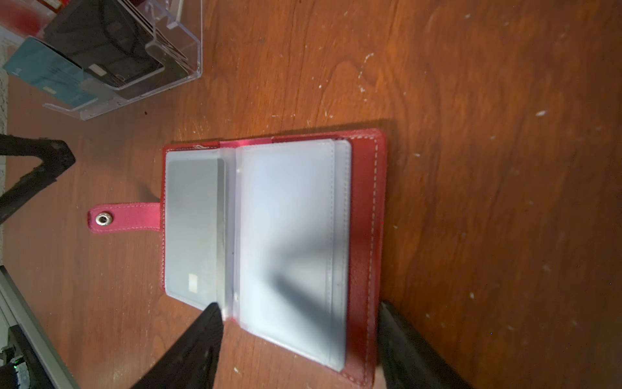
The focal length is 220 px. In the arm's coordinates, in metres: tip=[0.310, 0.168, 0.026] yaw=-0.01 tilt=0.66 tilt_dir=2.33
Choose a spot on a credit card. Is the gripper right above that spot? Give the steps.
Credit card: pixel (193, 229)
Where the gripper would land: (300, 309)
Offset right in the picture ≈ -0.074 m
Offset up in the picture ≈ 0.027 m
Picture right, in the arm's axes = (cos(yaw), sin(yaw)) = (cos(-0.01), sin(-0.01)) = (1.000, -0.010)
Picture up, in the arm's axes = (-sin(yaw), cos(yaw)) = (0.010, 1.000)
Move = offset right × picture right + offset up × picture up = -0.074 × (1.000, -0.010) + 0.027 × (0.010, 1.000) = (-0.074, 0.028) m
Goal = tip + move = (0.310, 0.168) + (-0.074, 0.028) = (0.236, 0.196) m
Length of the move = √((-0.074)² + 0.028²) = 0.079 m
Lined up (within 0.02 m)? 0.079 ≥ 0.02, so no
